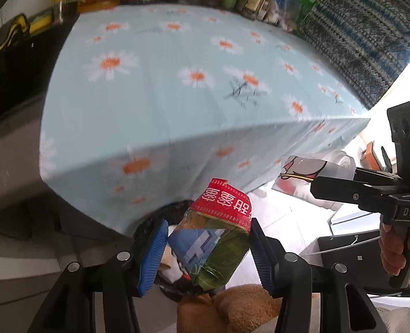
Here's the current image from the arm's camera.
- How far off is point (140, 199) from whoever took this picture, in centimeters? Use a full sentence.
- The depth of point (140, 199) is 25.9 centimeters.
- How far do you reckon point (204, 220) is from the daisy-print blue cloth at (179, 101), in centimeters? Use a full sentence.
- The distance from point (204, 220) to the daisy-print blue cloth at (179, 101) is 11.0 centimeters.
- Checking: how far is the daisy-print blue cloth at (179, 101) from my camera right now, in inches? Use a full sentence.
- The daisy-print blue cloth at (179, 101) lies at roughly 6.2 inches from the camera.
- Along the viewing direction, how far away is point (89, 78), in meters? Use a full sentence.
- The depth of point (89, 78) is 0.141 meters.
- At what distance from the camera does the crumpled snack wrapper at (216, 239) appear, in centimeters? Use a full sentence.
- Seen from the camera, the crumpled snack wrapper at (216, 239) lies at a depth of 9.9 centimeters.
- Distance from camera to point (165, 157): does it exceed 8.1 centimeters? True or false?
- true
